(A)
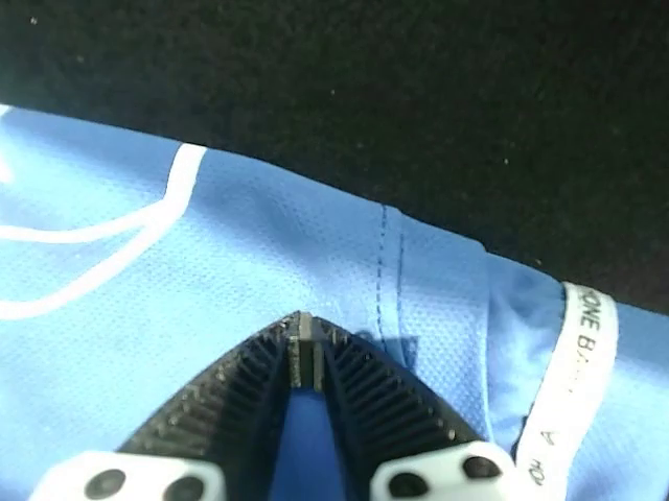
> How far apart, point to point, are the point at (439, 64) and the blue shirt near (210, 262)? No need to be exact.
I'd say 8 centimetres.
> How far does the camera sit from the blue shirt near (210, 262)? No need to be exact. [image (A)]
12 centimetres or so.
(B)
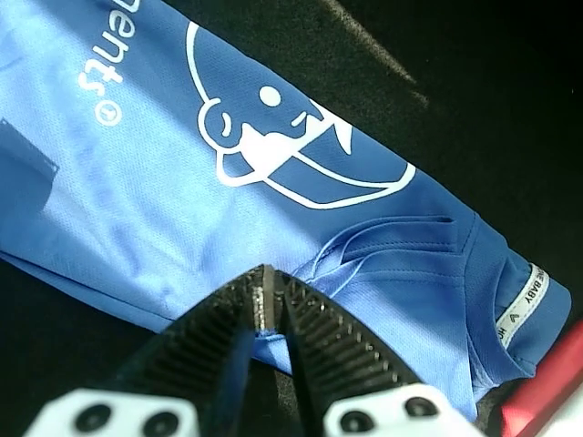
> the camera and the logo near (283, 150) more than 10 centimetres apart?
yes
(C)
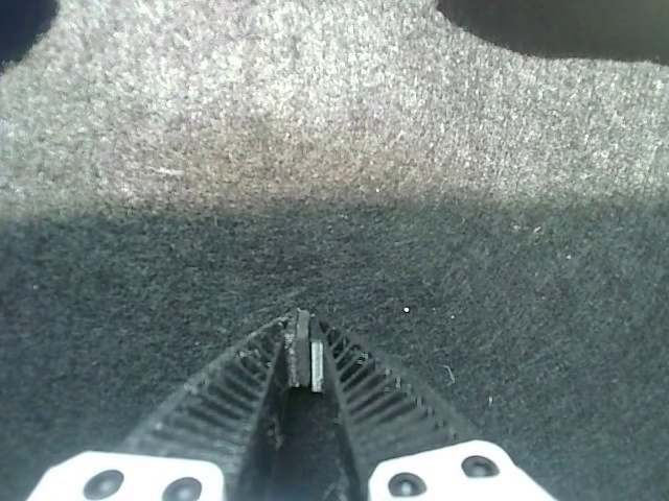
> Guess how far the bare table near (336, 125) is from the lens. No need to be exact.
Roughly 13 centimetres.
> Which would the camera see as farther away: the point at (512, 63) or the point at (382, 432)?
Probably the point at (512, 63).
